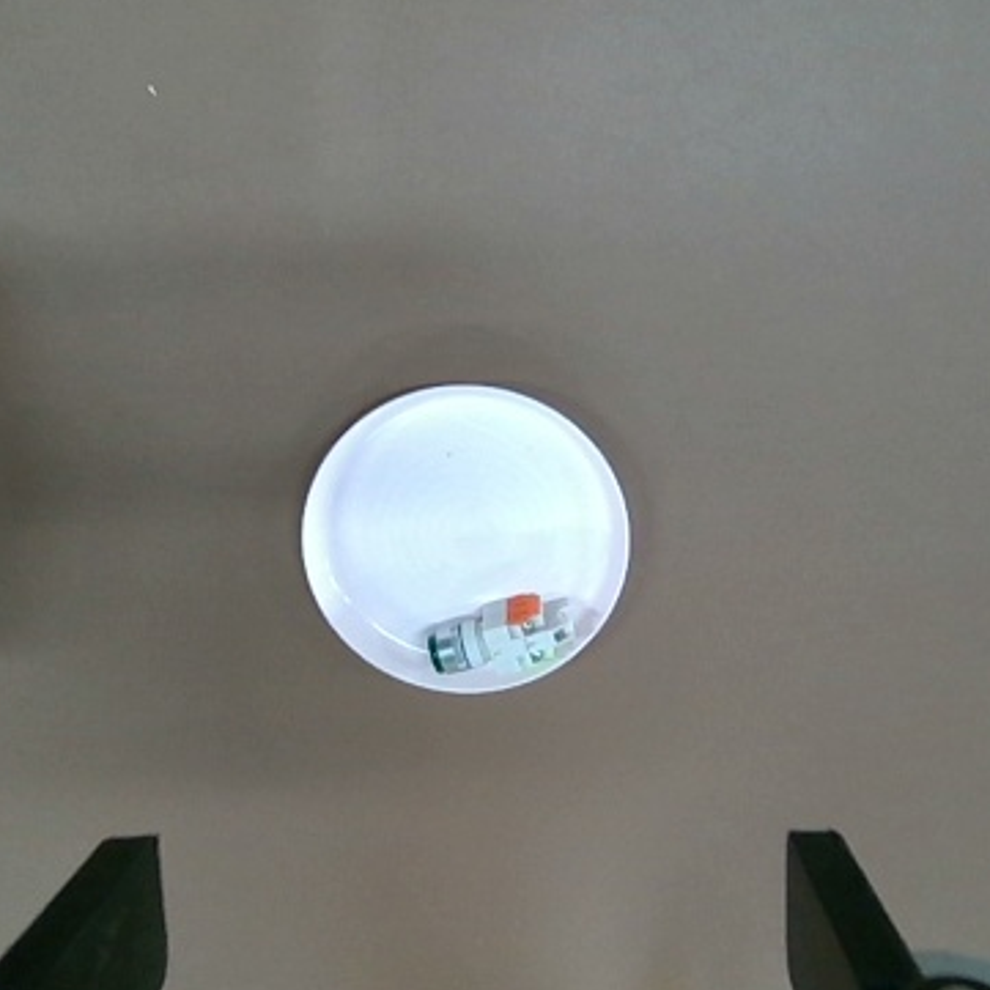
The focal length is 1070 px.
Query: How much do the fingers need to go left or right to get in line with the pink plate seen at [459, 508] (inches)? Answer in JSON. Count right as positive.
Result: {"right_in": -1.3}
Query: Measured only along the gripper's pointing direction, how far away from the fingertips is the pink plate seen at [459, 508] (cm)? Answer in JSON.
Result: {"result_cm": 44.7}
